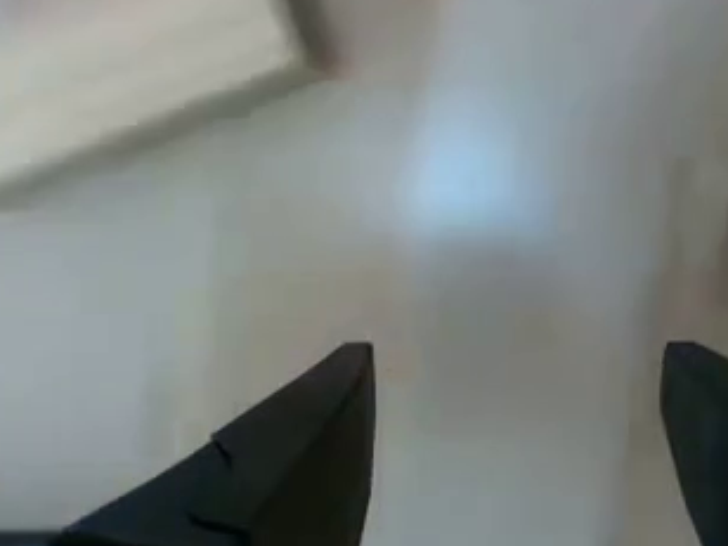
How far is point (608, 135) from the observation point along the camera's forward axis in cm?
12.0

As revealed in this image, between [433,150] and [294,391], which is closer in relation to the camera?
[294,391]

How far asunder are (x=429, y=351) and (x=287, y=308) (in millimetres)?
26

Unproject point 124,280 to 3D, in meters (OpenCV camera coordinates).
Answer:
(-0.044, 0.001, 0.147)

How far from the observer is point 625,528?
0.127m

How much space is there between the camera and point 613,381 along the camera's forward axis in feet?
0.410

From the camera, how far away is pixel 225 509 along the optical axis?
63 millimetres

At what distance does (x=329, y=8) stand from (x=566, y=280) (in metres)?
0.061

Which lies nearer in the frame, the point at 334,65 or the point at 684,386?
the point at 684,386

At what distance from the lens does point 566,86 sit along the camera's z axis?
0.121 meters

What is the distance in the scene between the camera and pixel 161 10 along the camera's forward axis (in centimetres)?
13.5

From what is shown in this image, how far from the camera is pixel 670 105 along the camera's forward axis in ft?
0.383

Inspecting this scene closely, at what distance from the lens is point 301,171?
0.135 m

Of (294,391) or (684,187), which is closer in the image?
(294,391)

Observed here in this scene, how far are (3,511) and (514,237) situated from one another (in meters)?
0.115

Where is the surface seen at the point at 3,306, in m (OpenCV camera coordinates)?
(-0.069, 0.006, 0.155)

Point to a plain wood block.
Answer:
[100,65]

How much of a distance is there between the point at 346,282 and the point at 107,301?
0.153ft
